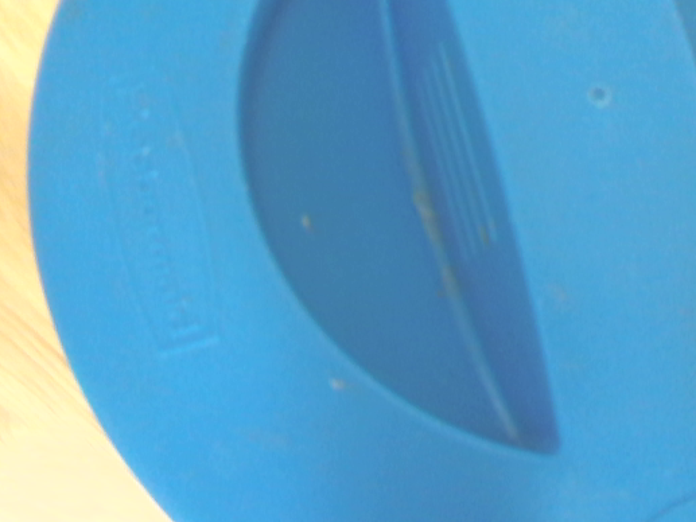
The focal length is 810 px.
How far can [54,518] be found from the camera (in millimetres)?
410

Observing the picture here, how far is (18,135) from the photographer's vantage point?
335mm

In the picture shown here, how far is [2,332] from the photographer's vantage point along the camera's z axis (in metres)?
0.365

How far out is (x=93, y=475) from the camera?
1.337 feet

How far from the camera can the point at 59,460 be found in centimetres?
39.9

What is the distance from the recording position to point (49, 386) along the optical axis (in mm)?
382

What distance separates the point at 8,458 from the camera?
39.0 centimetres

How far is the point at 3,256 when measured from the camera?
0.351 meters

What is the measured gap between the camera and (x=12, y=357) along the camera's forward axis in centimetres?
37.1
